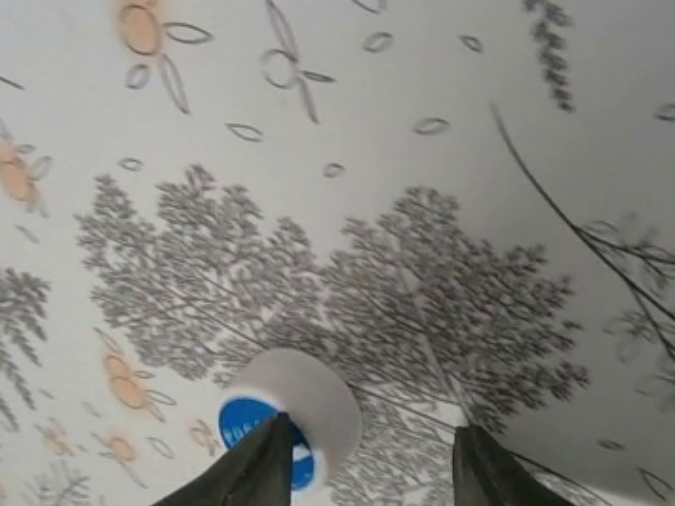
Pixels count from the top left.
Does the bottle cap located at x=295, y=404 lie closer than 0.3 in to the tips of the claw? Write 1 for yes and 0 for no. 0
